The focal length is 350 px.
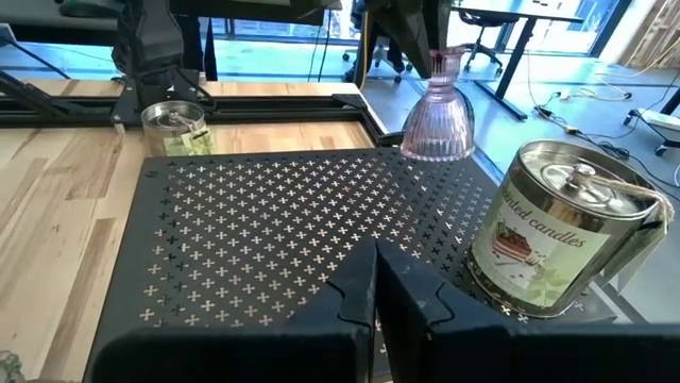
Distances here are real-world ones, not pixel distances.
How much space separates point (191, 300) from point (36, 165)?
0.45 meters

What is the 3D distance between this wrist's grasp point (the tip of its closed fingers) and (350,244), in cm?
14.6

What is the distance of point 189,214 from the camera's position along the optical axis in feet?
0.84

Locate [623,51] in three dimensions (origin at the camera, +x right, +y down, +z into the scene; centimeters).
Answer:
(352.7, -180.9, 434.0)

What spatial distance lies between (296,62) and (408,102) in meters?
1.18

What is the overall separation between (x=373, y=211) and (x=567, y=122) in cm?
338.5

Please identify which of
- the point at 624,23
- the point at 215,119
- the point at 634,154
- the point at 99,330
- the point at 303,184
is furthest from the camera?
the point at 624,23

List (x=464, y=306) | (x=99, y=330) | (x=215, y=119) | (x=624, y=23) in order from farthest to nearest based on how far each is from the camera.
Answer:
(x=624, y=23) → (x=215, y=119) → (x=99, y=330) → (x=464, y=306)

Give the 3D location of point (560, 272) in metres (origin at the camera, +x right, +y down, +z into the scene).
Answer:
(0.119, 0.044, 0.190)

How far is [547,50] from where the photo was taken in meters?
4.45

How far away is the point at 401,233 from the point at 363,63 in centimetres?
273.9

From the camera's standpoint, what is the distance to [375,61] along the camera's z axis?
10.558 ft

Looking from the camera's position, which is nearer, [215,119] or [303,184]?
[303,184]

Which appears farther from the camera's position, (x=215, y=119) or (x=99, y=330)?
(x=215, y=119)

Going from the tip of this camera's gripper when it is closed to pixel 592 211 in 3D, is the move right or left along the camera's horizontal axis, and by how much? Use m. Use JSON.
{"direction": "right", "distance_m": 0.112}

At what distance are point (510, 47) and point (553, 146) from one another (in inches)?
165.37

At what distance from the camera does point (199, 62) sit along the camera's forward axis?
83.1 cm

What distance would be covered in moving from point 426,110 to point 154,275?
24.4 cm

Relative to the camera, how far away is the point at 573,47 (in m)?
4.41

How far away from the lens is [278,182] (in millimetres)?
299

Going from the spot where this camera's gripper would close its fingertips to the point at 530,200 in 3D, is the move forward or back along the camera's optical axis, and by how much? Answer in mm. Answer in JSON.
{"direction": "forward", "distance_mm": 78}

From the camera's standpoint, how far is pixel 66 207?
1.383ft

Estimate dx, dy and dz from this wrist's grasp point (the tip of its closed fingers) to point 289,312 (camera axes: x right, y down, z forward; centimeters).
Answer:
(-4.5, 5.3, 9.6)

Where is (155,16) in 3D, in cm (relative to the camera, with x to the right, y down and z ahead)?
(-28.1, -25.9, 49.7)

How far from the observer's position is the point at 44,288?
338 mm

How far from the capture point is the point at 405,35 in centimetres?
26.3

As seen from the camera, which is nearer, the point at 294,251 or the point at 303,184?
the point at 294,251
